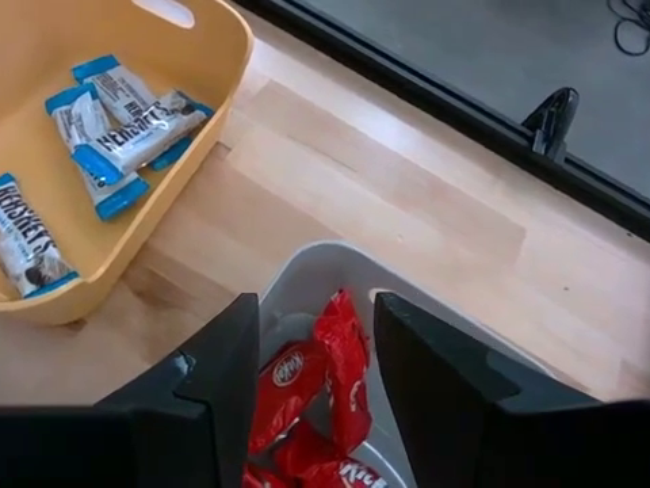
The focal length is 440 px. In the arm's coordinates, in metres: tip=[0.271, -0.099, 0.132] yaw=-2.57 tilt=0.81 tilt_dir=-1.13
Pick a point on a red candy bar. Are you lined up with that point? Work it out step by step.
Red candy bar: at (337, 332)
Spot straight below the gripper: (276, 383)
Offset right in the picture ≈ 0.024 m
Offset up in the picture ≈ 0.018 m
Picture right, in the arm's axes = (cos(yaw), sin(yaw)) = (cos(-2.57), sin(-2.57)) = (-0.841, -0.541)
Picture up, in the arm's axes = (-sin(yaw), cos(yaw)) = (0.541, -0.841)
Move = offset right × picture right + offset up × picture up = 0.024 × (-0.841, -0.541) + 0.018 × (0.541, -0.841) = (-0.010, -0.028) m
Target = tip + move = (0.271, -0.099) + (-0.010, -0.028) = (0.261, -0.127) m
Length of the move = √((-0.010)² + (-0.028)²) = 0.030 m
Lined up (within 0.02 m)? 0.030 ≥ 0.02, so no
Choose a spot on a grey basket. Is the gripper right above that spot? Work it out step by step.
Grey basket: at (329, 266)
Spot straight below the gripper: (276, 383)
Offset right in the picture ≈ 0.019 m
Offset up in the picture ≈ 0.047 m
Picture right, in the arm's axes = (cos(yaw), sin(yaw)) = (cos(-2.57), sin(-2.57)) = (-0.841, -0.541)
Picture up, in the arm's axes = (-sin(yaw), cos(yaw)) = (0.541, -0.841)
Move = offset right × picture right + offset up × picture up = 0.019 × (-0.841, -0.541) + 0.047 × (0.541, -0.841) = (0.009, -0.050) m
Target = tip + move = (0.271, -0.099) + (0.009, -0.050) = (0.280, -0.149) m
Length of the move = √(0.009² + (-0.050)²) = 0.051 m
Lined up (within 0.02 m)? 0.051 ≥ 0.02, so no
